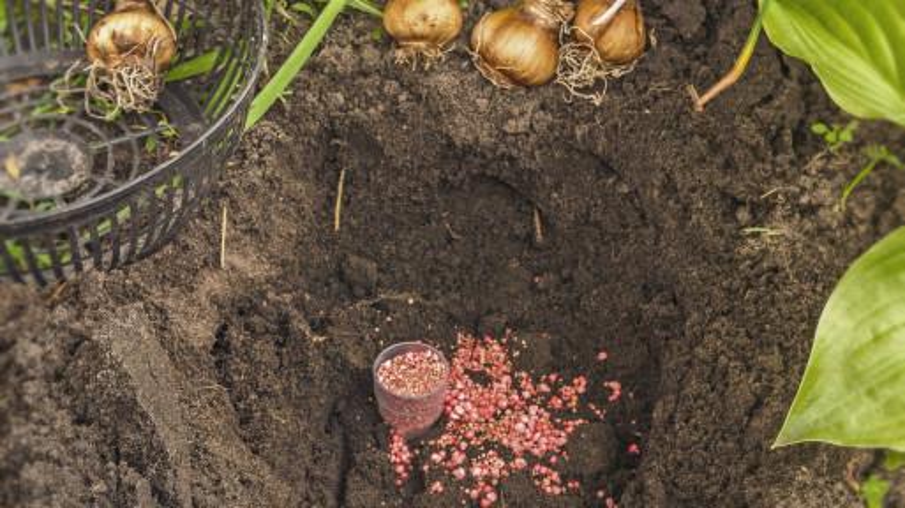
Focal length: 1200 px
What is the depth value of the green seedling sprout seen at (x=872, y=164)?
about 615 mm

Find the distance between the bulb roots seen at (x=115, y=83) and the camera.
about 555 mm

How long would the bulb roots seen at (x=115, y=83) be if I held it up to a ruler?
about 52 mm

